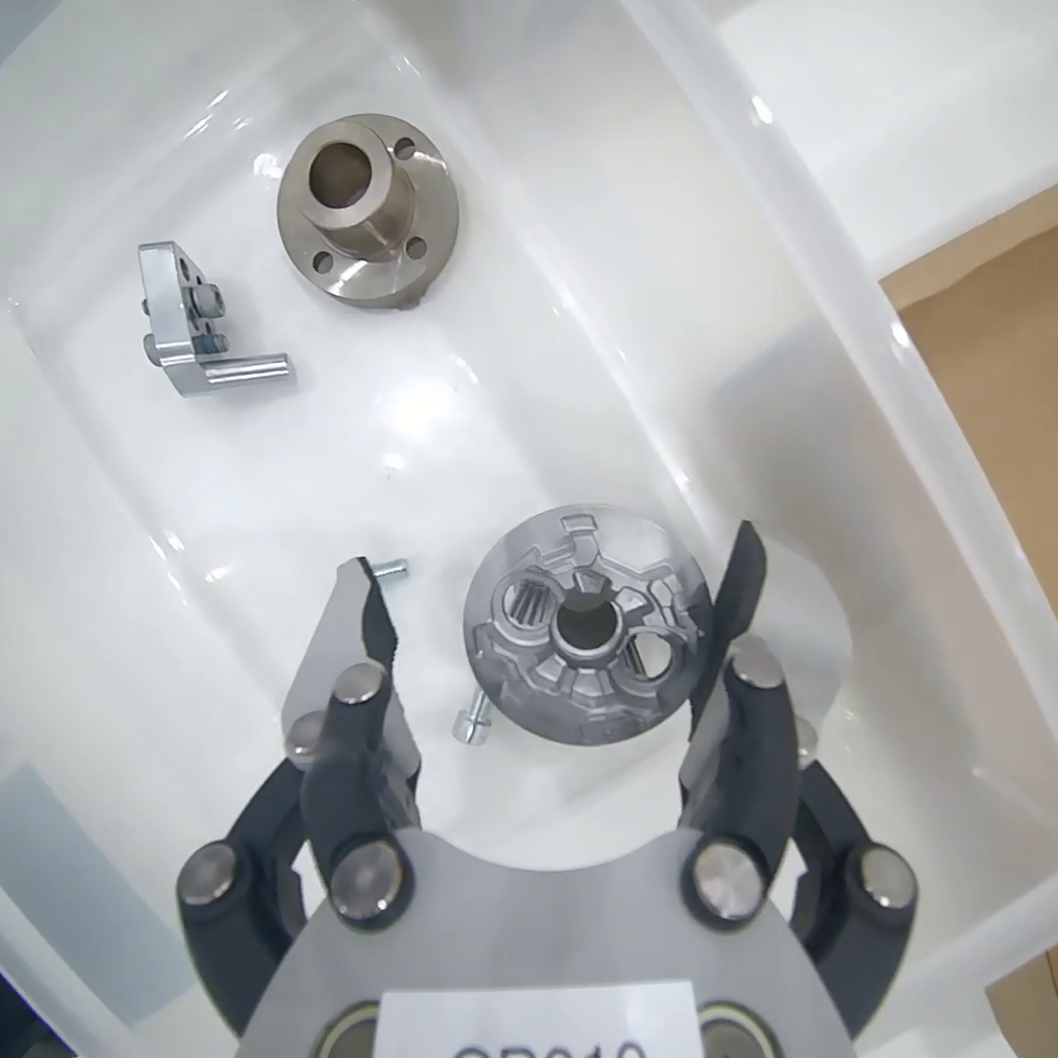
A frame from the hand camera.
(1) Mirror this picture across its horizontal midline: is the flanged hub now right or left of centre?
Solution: left
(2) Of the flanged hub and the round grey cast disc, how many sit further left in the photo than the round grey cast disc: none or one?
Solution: one
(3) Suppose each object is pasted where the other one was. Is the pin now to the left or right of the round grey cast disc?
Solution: right
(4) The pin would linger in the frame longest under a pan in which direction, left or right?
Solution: left
